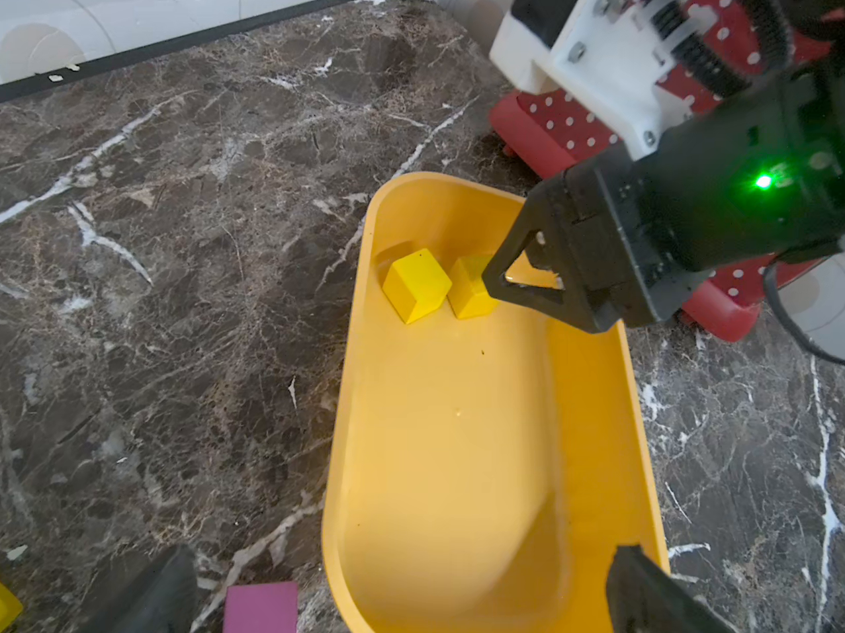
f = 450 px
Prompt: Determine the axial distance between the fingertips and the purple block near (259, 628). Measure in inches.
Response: 1.8

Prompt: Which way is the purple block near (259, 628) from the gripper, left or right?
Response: left

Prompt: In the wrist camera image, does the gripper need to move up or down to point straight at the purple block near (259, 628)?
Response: down

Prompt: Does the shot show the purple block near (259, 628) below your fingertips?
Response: yes

